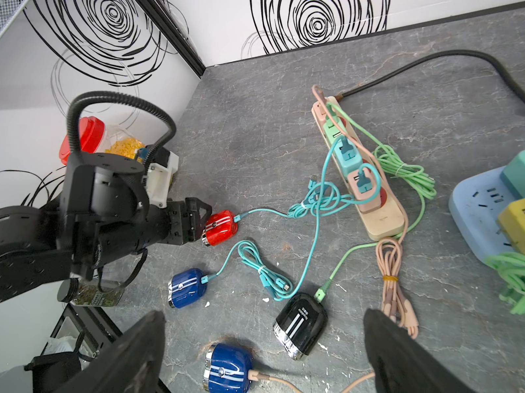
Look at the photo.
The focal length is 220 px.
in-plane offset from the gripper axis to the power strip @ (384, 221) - 15.3 centimeters to the right, 6.8 centimeters down.
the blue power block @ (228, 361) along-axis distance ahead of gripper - 11.6 centimeters.
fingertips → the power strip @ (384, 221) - 24.5 centimeters.
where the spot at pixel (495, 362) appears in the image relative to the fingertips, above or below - Below.
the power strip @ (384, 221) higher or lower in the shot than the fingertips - Higher.
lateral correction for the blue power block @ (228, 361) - Left.
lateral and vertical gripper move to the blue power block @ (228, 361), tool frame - 5.1 centimeters to the left, 24.3 centimeters down.
